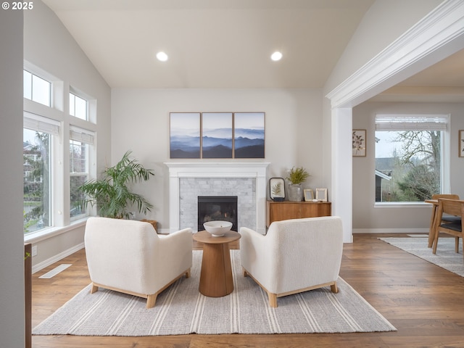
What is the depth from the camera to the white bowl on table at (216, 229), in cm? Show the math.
Edge pixels: (203, 224), (232, 224)
Real size across the line of sight ≈ 29.4 cm
Size in the image = 232 - 203 = 29 px
Focal length ≈ 250 px
Depth = focal length * real size / size in the image = 250 * 29.4 / 29 = 253.4 cm
